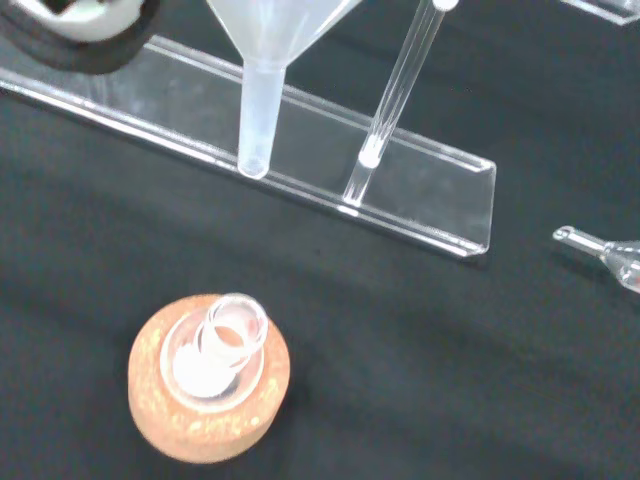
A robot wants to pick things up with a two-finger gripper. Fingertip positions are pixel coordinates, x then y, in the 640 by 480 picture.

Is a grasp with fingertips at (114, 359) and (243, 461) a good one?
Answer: No

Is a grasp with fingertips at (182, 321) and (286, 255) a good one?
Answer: No

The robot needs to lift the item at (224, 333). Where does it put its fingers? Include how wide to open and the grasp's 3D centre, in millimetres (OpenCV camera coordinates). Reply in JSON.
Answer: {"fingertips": [[174, 292], [300, 385]], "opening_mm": 74, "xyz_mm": [-40, 45, 285]}

